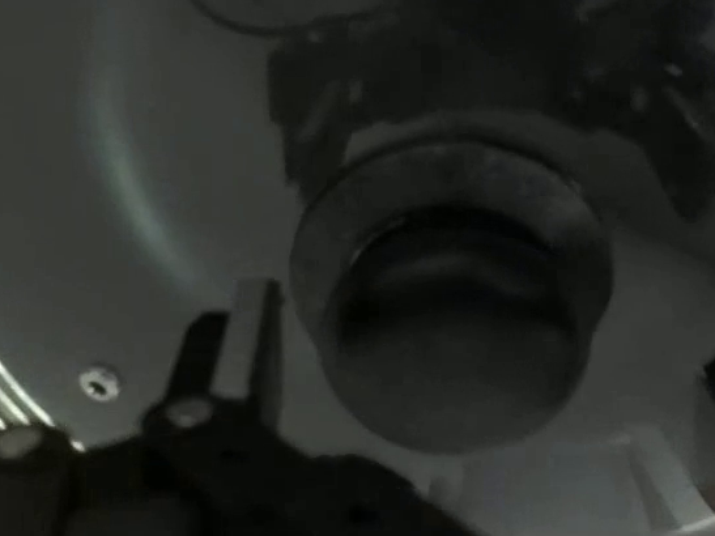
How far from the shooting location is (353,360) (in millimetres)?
160

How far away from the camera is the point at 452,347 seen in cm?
15.7

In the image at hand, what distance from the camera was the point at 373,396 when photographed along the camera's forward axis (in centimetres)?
16.2

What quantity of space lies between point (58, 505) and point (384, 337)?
0.068m

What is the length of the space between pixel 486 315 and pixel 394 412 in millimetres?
23

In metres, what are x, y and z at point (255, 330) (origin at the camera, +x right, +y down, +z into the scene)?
(-0.015, 0.009, 0.139)

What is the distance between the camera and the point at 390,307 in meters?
0.157

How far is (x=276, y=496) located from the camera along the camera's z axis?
99 mm

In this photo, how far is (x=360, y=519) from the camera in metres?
0.094

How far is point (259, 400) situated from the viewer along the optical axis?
0.127 meters

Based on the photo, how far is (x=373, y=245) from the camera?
16.1cm

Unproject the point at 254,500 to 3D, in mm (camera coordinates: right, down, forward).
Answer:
(-11, 24, 101)

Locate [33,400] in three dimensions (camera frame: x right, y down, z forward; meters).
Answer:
(-0.079, 0.032, 0.237)

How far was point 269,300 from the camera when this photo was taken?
14.8 centimetres
